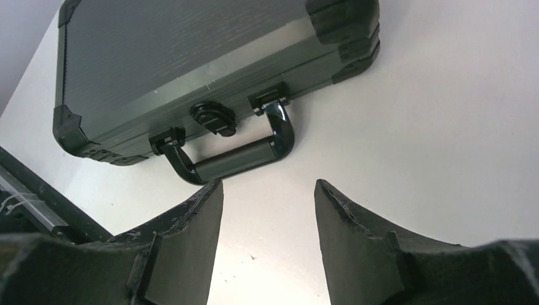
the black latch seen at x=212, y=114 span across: 0.03 m.
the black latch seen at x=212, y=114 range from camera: 0.25 m.
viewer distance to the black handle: 0.27 m.
